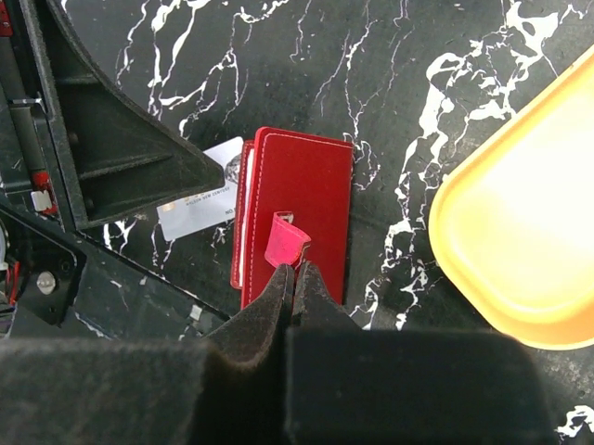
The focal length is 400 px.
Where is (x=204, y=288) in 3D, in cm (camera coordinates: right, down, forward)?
(-6.7, 4.9, 30.0)

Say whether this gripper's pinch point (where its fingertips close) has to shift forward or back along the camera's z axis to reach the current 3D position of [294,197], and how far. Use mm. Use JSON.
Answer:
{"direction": "forward", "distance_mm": 62}

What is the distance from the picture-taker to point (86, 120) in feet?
0.595

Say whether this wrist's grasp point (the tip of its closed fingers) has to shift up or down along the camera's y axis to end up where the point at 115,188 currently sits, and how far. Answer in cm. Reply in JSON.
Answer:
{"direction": "up", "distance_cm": 3.5}

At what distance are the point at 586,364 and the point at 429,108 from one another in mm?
169

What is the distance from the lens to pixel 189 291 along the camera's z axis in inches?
12.00

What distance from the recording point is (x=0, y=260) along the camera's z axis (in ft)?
1.166

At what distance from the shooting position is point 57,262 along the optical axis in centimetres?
35.0

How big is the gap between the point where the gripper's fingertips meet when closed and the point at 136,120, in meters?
0.110

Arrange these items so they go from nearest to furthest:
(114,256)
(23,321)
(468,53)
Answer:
(468,53) < (114,256) < (23,321)

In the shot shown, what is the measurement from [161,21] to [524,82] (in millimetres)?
261

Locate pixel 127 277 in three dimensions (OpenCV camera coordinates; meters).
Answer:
(-0.136, 0.045, 0.331)

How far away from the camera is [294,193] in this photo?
211mm

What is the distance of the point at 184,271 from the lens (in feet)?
1.006

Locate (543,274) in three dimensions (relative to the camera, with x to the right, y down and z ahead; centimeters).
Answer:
(13.6, 2.9, 21.3)

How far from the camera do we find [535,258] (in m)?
0.214

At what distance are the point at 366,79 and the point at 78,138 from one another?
16.7 cm

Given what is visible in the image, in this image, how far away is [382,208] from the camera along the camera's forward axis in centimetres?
25.1

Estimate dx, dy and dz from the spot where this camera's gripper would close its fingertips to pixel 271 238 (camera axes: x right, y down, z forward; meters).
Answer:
(-0.012, -0.011, 0.050)

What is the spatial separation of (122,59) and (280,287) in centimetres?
29.1

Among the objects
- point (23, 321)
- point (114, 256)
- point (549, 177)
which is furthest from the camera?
point (23, 321)

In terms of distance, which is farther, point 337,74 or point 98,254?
point 98,254

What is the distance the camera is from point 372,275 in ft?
0.831

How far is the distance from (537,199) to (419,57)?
109mm

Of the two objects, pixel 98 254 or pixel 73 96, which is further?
pixel 98 254

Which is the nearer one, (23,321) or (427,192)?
(427,192)
